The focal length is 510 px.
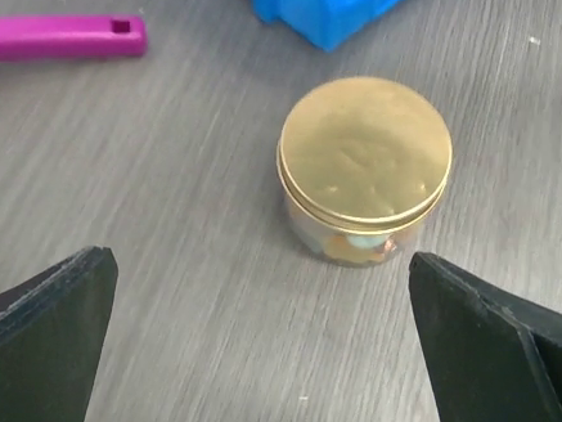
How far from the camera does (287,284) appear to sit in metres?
0.28

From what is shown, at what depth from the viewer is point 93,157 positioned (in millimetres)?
315

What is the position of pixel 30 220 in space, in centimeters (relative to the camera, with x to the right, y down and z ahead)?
(-15.0, 0.6, 29.7)

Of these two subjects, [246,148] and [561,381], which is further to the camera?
[246,148]

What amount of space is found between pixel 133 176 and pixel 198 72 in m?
0.09

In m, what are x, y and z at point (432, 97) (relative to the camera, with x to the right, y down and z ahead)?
(0.099, -0.075, 0.331)

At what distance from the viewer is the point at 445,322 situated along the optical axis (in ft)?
0.39

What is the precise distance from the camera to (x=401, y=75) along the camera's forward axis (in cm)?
33.8

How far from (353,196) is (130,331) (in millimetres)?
141

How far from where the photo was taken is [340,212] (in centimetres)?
22.5

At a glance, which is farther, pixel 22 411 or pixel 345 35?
pixel 345 35

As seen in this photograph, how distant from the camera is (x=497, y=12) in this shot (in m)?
0.36

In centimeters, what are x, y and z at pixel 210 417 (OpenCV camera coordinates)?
(-3.6, 10.4, 25.5)

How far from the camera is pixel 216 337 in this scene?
0.27 m

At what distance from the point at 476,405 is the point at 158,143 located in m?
0.26

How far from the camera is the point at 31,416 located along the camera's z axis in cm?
9.7

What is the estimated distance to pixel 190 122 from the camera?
324 millimetres

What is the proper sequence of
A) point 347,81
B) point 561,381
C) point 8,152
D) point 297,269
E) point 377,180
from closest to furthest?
point 561,381
point 377,180
point 347,81
point 297,269
point 8,152

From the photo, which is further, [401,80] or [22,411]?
[401,80]

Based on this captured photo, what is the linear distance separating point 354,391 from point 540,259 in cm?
13.0

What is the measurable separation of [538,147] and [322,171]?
0.17 metres

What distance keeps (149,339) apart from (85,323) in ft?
0.50

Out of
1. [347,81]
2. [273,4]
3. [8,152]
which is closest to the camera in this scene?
[347,81]
